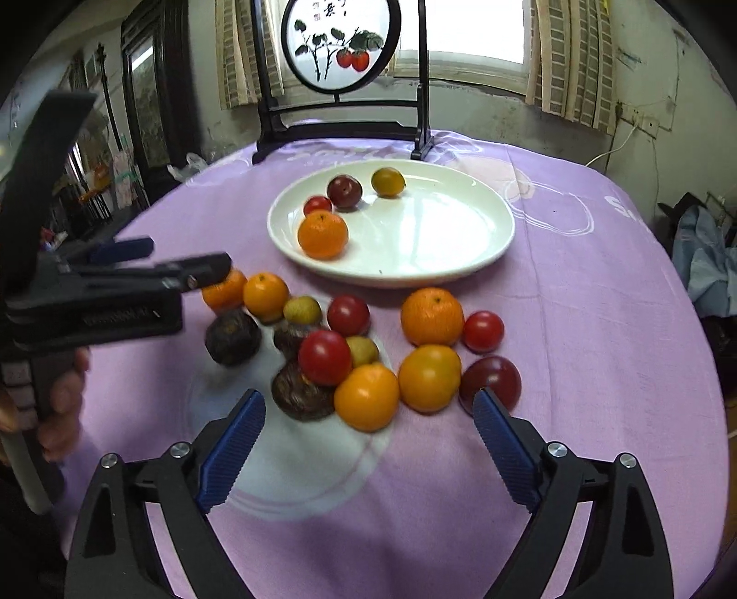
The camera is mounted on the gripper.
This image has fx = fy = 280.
**Say the depth of pixel <521, 525>. Answer in inches. Number only.**
4.3

**Which is further off, pixel <202, 355> or pixel <150, 209>?**
pixel <150, 209>

**What depth would a depth sensor at the camera report for pixel <515, 245> (inches)? Number only.**
10.6

**how about pixel <544, 159>, is it farther than 39 inches from the camera
Yes or no?**
No

**Which object has the greater depth, pixel <495, 288> or pixel <269, 515>?**
pixel <495, 288>

